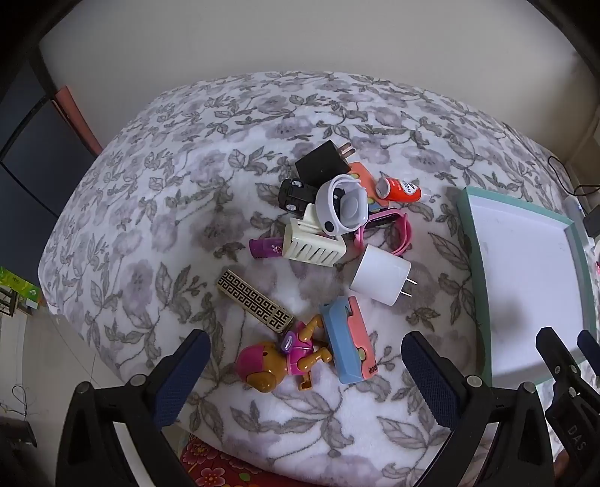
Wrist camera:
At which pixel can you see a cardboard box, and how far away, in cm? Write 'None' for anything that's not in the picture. None
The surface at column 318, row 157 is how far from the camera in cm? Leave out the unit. 23.1
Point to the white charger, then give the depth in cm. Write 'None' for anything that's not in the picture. column 381, row 279, 18.2 cm
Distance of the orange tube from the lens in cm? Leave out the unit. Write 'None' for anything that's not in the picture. 20.9
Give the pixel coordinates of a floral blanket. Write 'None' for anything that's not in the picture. column 168, row 195
